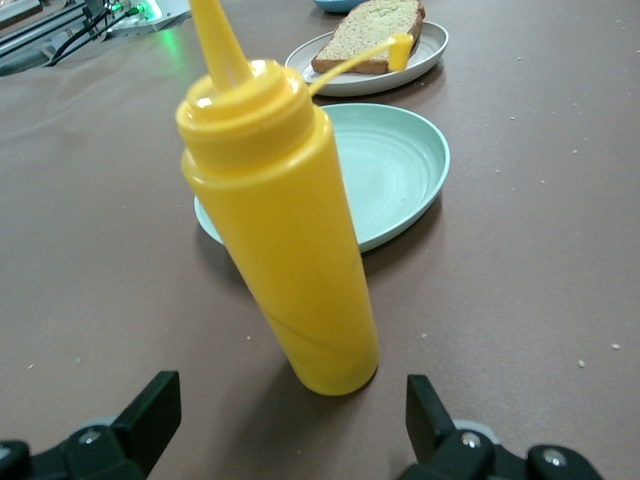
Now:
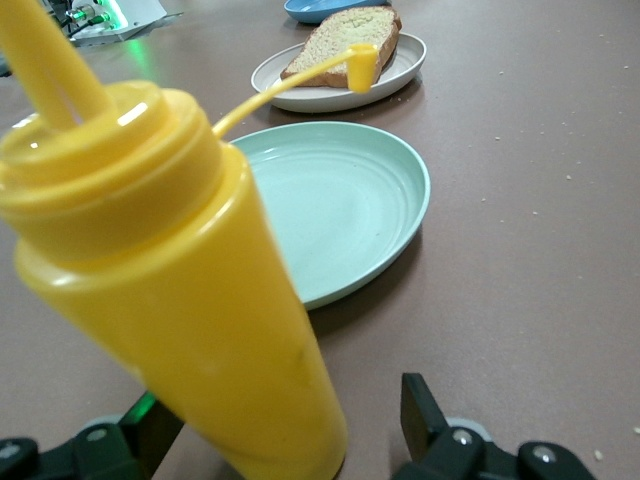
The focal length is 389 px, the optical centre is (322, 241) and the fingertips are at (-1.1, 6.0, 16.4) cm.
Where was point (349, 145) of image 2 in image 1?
[378, 124]
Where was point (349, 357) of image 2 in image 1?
[380, 296]
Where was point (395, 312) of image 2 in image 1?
[419, 261]
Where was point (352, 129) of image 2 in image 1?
[382, 110]
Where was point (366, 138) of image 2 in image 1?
[394, 118]
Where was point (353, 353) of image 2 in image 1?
[383, 293]
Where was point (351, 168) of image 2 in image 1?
[379, 145]
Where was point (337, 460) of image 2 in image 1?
[372, 366]
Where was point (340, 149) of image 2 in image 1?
[369, 128]
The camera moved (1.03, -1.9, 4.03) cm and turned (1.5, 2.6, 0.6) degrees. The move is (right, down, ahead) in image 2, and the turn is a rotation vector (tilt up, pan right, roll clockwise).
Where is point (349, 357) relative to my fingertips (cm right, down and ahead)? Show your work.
Match in image 1: (380, 296)
Lens distortion: small
With the camera's turn undone = (380, 296) rotated by (-1.5, -2.6, -0.6) degrees = (363, 306)
Disparity in y = 306 - 357 = -51 px
Pixels from centre = 306 - 241 = 65 px
Depth = (focal length · move down - pixels from centre · move ahead) / disparity = (389 · (-1.9) - 65 · 4.03) / (-51) = (-739.1 - 261.95) / (-51) = -1001.05 / (-51) = 19.6 cm
Right of the camera = (x - centre x) · depth / focal length = (349 - 322) · 19.6 / 389 = 1.4 cm
Down from the camera = (y - centre y) · depth / focal length = (357 - 241) · 19.6 / 389 = 5.8 cm
Offset = (right, down, depth) - fingertips = (1.4, 5.8, 19.6) - (-1.1, 6.0, 16.4) = (2.5, -0.2, 3.2) cm
Between the fingers? no
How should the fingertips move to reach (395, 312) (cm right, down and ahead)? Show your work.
Match in image 1: (419, 261)
Lens distortion: small
With the camera's turn undone = (419, 261) rotated by (-1.5, -2.6, -0.6) degrees = (401, 270)
Disparity in y = 270 - 312 = -42 px
Pixels from centre = 270 - 241 = 29 px
Depth = (focal length · move down - pixels from centre · move ahead) / disparity = (389 · (-1.9) - 29 · 4.03) / (-42) = (-739.1 - 116.87) / (-42) = -855.97 / (-42) = 20.4 cm
Right of the camera = (x - centre x) · depth / focal length = (395 - 322) · 20.4 / 389 = 3.8 cm
Down from the camera = (y - centre y) · depth / focal length = (312 - 241) · 20.4 / 389 = 3.7 cm
Offset = (right, down, depth) - fingertips = (3.8, 3.7, 20.4) - (-1.1, 6.0, 16.4) = (4.9, -2.3, 4.0) cm
Between the fingers? no
